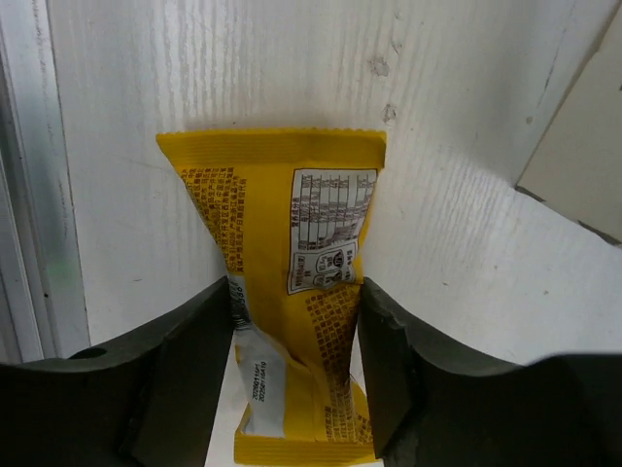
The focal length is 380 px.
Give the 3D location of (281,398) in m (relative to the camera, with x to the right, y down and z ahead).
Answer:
(-0.011, 0.057, 0.137)

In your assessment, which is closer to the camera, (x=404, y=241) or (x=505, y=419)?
(x=505, y=419)

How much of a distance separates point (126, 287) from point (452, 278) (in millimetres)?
128

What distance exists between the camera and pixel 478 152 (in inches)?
5.10

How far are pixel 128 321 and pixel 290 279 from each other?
0.076 m

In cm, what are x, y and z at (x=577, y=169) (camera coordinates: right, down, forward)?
(8.3, -2.2, 11.8)

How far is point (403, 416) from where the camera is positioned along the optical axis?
6.5 centimetres

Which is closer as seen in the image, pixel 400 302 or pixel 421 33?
pixel 421 33

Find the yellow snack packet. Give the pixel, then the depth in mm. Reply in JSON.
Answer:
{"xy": [282, 195], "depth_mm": 116}

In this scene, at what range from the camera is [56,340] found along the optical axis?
157 millimetres

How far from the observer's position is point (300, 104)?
4.75 inches

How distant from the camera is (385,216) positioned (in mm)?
138

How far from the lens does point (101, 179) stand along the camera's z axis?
12.8 centimetres

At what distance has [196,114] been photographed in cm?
12.1

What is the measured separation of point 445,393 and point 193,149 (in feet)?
0.329

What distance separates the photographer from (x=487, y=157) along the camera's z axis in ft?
0.427

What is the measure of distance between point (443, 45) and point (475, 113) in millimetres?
24
